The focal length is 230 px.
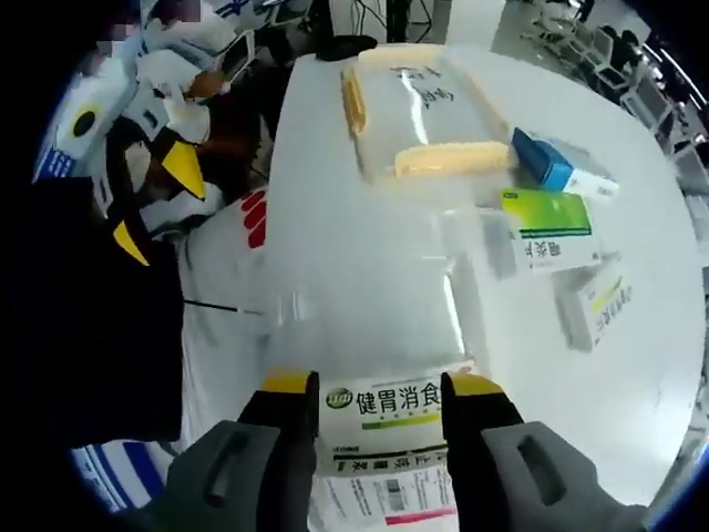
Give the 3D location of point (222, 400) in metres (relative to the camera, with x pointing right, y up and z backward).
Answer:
(-0.240, -0.201, -0.264)

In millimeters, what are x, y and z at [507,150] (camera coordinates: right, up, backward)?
(128, 118, -184)

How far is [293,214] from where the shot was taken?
197mm

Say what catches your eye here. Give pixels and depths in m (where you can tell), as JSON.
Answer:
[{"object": "white box", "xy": [382, 401]}, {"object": "lid", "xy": [415, 111], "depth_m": 0.211}]

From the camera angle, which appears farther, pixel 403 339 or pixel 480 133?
pixel 480 133

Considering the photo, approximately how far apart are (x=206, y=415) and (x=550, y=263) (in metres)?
0.491

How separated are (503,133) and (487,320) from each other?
211 mm

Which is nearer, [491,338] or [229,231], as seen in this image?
[491,338]

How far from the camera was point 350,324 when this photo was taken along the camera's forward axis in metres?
0.179

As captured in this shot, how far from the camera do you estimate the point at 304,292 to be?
0.184m

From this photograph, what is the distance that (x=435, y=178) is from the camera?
0.203 m

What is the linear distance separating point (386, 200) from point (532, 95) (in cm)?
34.6

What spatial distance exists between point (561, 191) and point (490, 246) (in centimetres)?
10.6

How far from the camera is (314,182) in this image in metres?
0.204

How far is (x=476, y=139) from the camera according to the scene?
208mm

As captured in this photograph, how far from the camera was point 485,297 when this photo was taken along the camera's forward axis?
0.598 feet

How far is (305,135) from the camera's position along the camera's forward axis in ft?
0.711

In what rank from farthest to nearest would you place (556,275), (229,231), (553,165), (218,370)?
(229,231)
(218,370)
(556,275)
(553,165)
